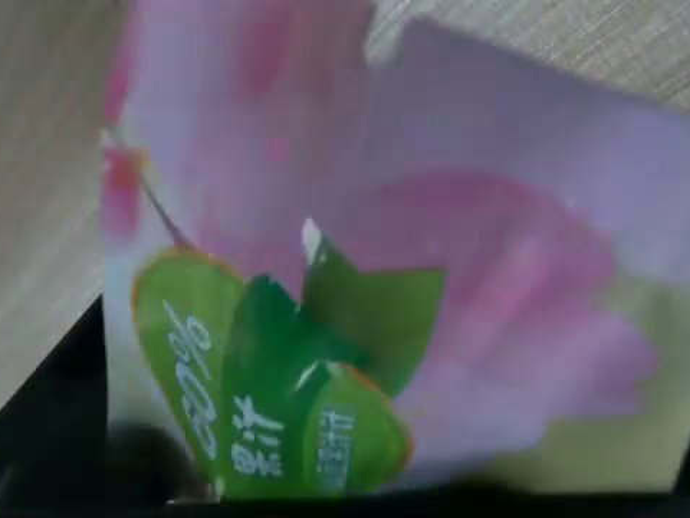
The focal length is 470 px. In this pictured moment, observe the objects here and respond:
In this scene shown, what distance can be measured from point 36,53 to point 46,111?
29mm

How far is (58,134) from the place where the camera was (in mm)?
248

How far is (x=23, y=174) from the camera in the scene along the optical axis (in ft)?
0.87

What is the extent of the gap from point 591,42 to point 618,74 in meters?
0.01

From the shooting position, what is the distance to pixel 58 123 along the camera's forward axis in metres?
0.25

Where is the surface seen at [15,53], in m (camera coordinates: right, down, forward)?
(-0.175, -0.109, 0.241)

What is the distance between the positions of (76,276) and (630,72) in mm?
296

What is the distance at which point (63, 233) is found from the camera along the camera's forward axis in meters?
0.27

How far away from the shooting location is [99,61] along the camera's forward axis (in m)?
0.23

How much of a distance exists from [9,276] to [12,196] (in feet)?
0.19

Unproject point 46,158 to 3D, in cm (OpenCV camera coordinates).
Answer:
(-16.8, -5.6, 25.7)

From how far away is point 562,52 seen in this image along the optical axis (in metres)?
0.17

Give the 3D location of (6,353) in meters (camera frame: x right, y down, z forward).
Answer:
(-0.245, 0.068, 0.329)

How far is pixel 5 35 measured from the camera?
0.24 meters

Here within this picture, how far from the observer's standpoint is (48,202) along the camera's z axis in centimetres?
26.7

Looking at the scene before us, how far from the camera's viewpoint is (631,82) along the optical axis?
0.542 ft
